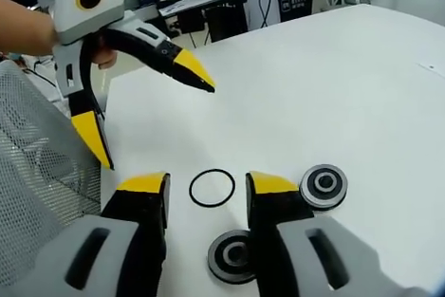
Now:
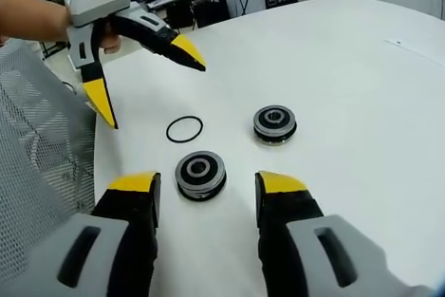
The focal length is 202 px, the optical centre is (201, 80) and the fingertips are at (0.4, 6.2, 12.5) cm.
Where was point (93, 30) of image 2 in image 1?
[82, 49]
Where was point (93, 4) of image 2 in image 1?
[80, 18]
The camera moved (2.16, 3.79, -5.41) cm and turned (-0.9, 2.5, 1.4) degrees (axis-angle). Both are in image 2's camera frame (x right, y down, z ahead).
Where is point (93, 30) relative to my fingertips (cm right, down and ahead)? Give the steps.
Same point in image 1: (82, 49)
Lens distortion: too large to triangulate
Estimated depth ≈ 20.0 cm
Right of the camera ≈ -12.2 cm
Down from the camera ≈ -5.6 cm
Offset = (right, down, depth) - fingertips = (-12.2, -5.6, 20.0) - (0.4, 6.2, 12.5) = (-12.6, -11.8, 7.5) cm
Between the fingers? no
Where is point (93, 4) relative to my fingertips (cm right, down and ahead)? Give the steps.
Same point in image 1: (80, 18)
Lens distortion: too large to triangulate
Estimated depth ≈ 18.2 cm
Right of the camera ≈ -11.5 cm
Down from the camera ≈ -8.2 cm
Offset = (right, down, depth) - fingertips = (-11.5, -8.2, 18.2) - (0.4, 6.2, 12.5) = (-11.9, -14.4, 5.7) cm
Between the fingers? no
